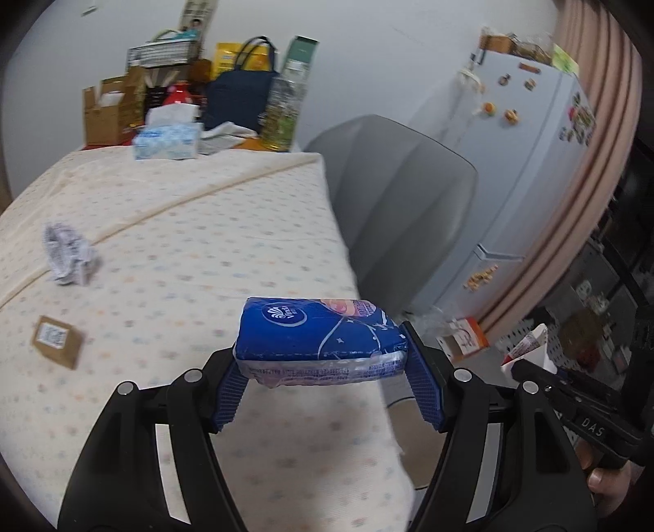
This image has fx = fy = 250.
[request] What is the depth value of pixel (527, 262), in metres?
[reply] 1.005 m
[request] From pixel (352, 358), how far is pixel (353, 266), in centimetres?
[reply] 60.1 cm
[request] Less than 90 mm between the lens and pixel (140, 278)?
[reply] No
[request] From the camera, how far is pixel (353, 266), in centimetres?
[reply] 68.7 cm
